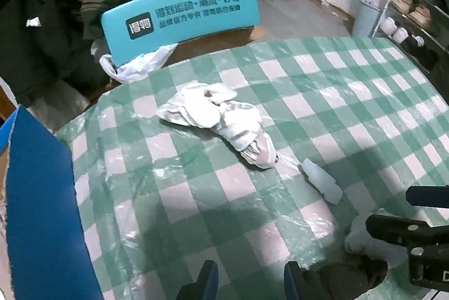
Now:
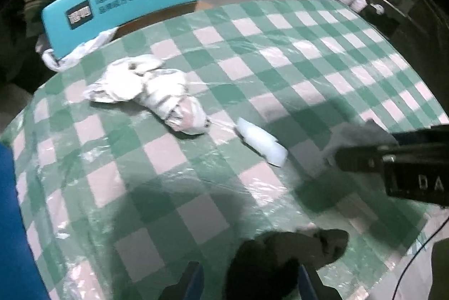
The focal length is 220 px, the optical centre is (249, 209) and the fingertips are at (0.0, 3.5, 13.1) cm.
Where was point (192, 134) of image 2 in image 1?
[263, 168]
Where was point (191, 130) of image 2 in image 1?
[263, 165]
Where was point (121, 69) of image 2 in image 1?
[197, 94]
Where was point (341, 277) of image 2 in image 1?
out of view
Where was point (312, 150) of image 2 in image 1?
[362, 192]
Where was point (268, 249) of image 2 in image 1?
[321, 277]
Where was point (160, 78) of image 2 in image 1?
[237, 111]
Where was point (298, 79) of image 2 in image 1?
[352, 122]
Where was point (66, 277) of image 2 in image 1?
[130, 282]
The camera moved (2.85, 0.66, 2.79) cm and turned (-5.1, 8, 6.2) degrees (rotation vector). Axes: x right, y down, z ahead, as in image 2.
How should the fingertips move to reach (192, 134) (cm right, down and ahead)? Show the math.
Same point in image 1: (263, 168)
Lens distortion: too large to triangulate
Estimated depth ≈ 17.8 cm
Right of the camera ≈ -4.9 cm
Down from the camera ≈ -6.4 cm
Offset = (right, down, depth) - fingertips = (-4.9, -6.4, 17.8) - (0.0, 3.5, 13.1) = (-4.9, -9.9, 4.7) cm
Would the fingertips close on that exact spot? no
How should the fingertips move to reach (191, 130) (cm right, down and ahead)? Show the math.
Same point in image 1: (263, 165)
Lens distortion: too large to triangulate
Estimated depth ≈ 16.8 cm
Right of the camera ≈ -4.8 cm
Down from the camera ≈ -6.4 cm
Offset = (right, down, depth) - fingertips = (-4.8, -6.4, 16.8) - (0.0, 3.5, 13.1) = (-4.8, -9.9, 3.7) cm
Would the fingertips close on that exact spot? no
